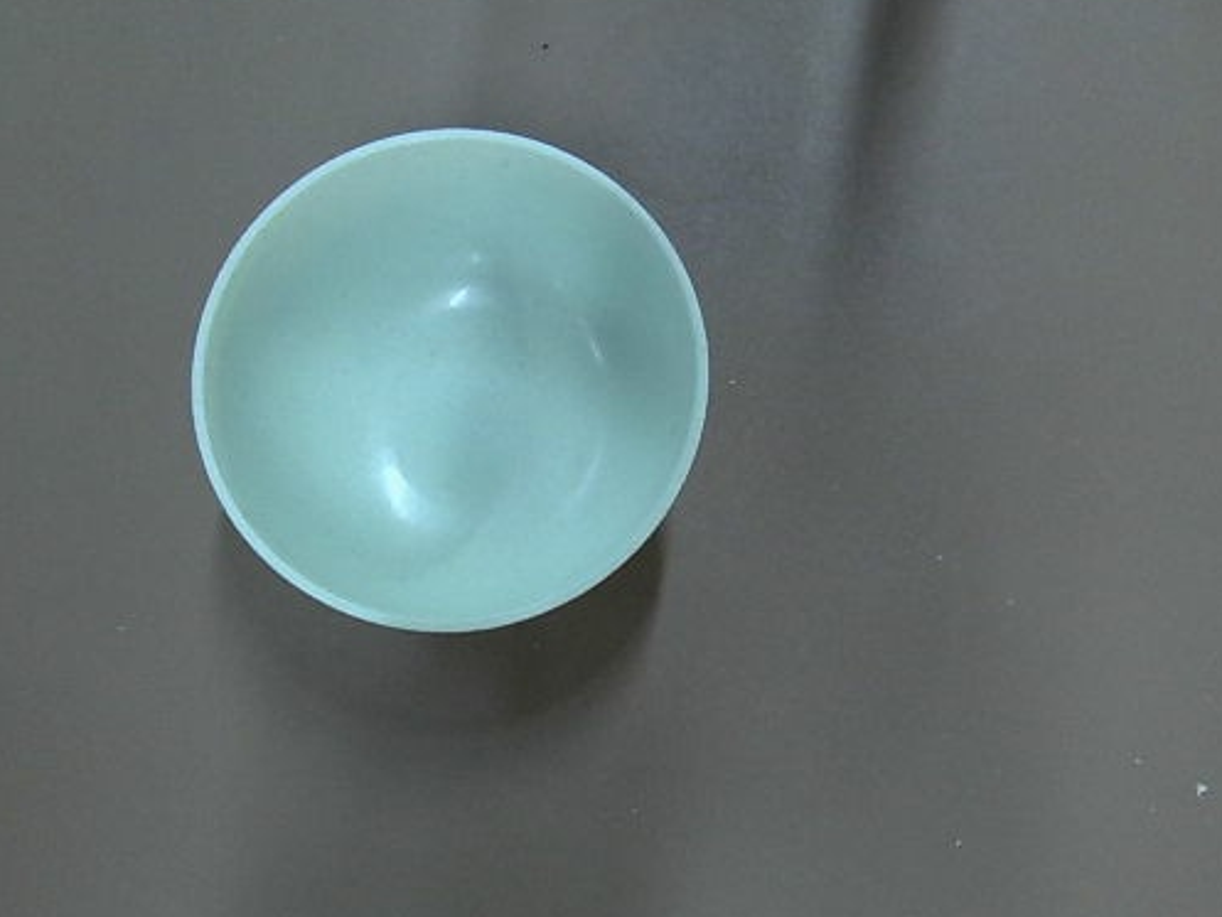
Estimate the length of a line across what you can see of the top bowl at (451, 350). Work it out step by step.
True span ≈ 13.5 cm
Edges: (193, 381), (706, 381)
Span in the image = 706 - 193 = 513 px
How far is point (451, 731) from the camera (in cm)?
34.2
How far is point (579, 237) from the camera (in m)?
0.321
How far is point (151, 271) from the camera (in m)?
0.361
